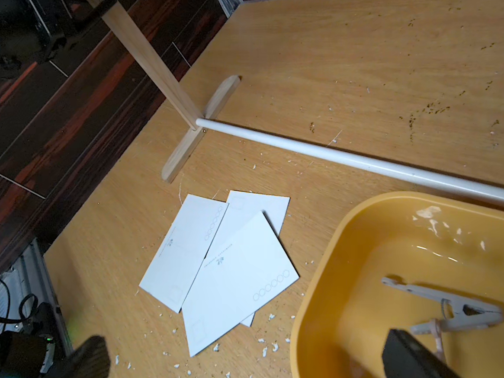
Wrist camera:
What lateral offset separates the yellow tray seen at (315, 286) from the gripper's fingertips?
Should be 5.4 cm to the right.
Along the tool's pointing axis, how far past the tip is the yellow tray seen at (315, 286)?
Roughly 10.2 cm.
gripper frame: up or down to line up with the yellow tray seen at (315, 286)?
Shift down.
